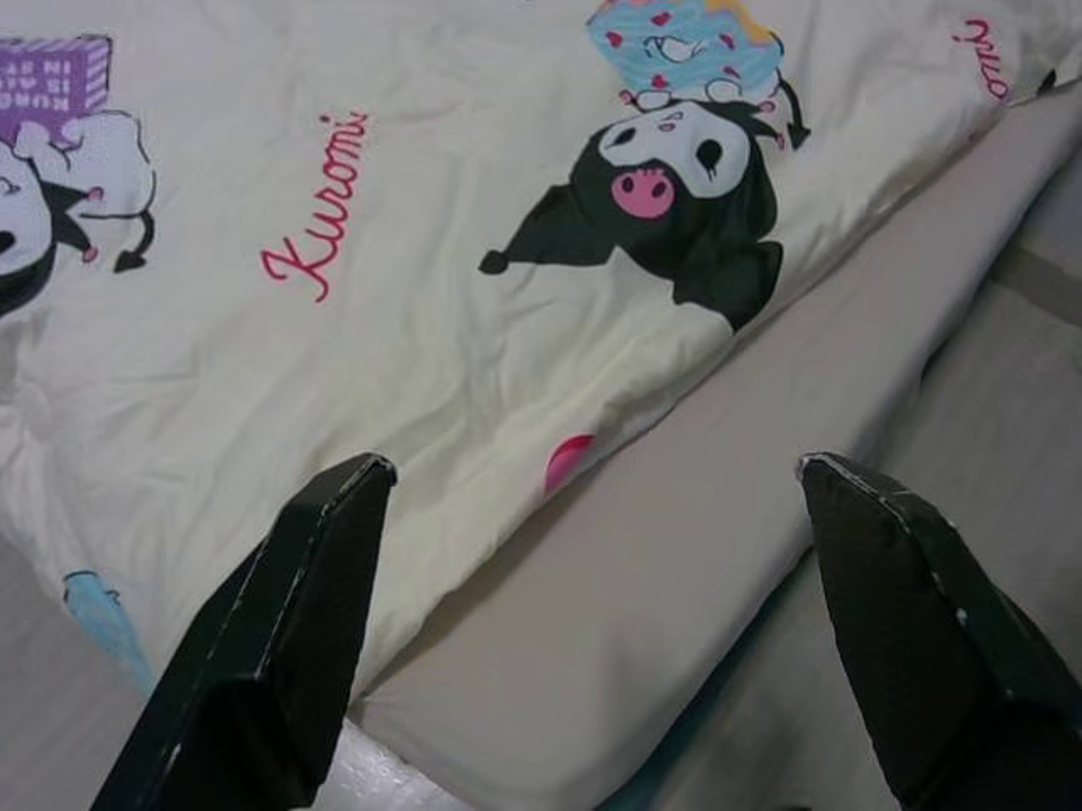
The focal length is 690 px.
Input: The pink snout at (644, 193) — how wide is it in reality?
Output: About 3.9 centimeters, judging by the image.
